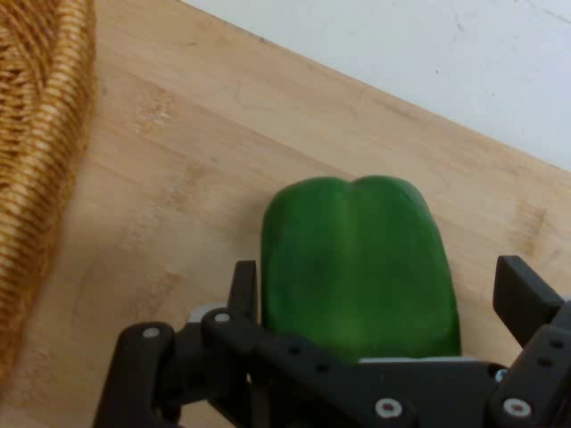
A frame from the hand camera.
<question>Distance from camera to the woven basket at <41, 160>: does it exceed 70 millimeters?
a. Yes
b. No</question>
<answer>a</answer>
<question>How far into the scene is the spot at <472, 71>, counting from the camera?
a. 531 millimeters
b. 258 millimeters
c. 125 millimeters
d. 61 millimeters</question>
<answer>b</answer>
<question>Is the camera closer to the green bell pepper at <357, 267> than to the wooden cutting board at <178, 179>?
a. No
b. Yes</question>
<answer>b</answer>
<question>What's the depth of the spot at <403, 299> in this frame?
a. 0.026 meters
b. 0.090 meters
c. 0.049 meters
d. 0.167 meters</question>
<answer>d</answer>
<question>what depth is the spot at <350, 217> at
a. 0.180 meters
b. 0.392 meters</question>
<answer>a</answer>
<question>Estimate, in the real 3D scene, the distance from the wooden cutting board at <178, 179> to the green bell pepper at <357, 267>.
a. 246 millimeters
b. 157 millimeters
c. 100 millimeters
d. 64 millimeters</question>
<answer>c</answer>
